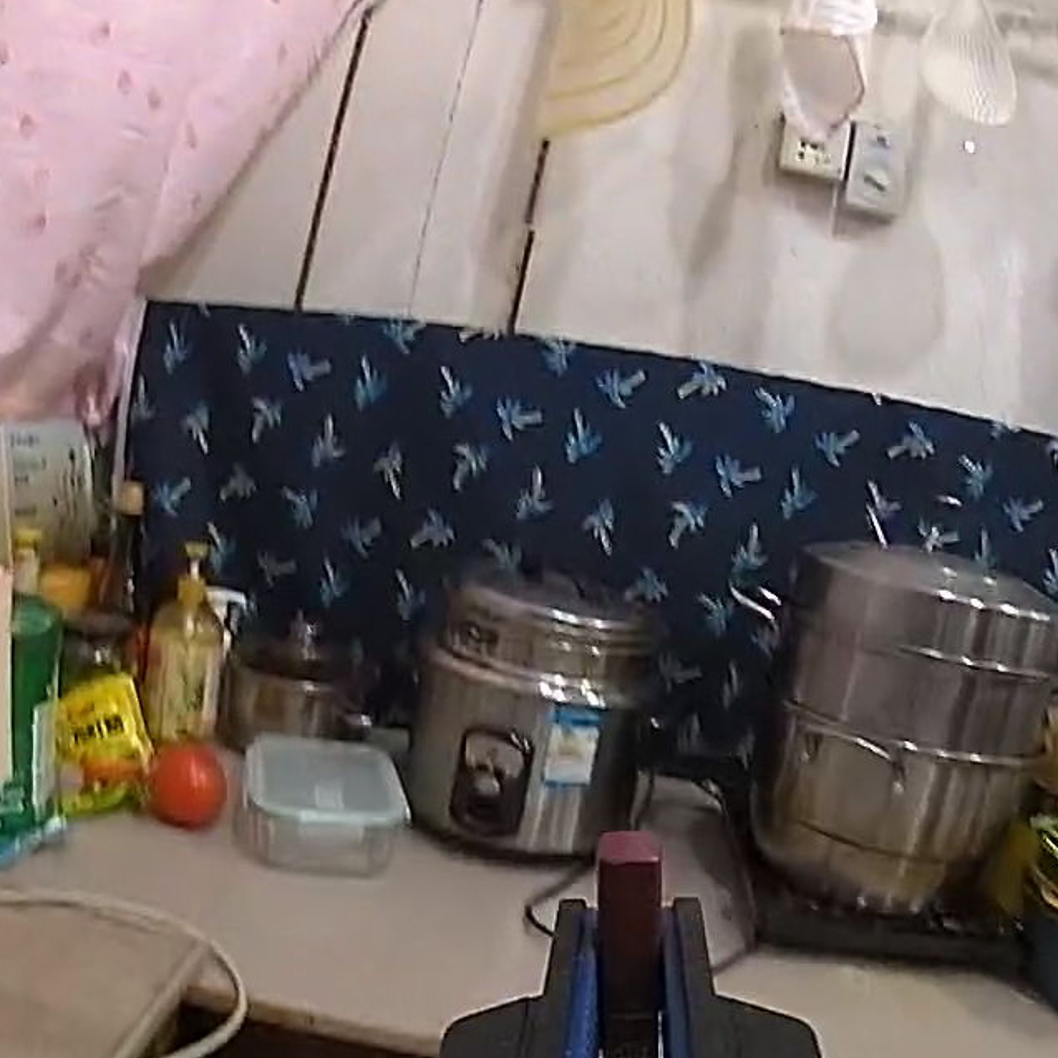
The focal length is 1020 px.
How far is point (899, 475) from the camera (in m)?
1.206
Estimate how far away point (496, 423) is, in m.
1.186
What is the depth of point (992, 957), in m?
0.938
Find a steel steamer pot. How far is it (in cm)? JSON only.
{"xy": [924, 672], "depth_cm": 86.9}
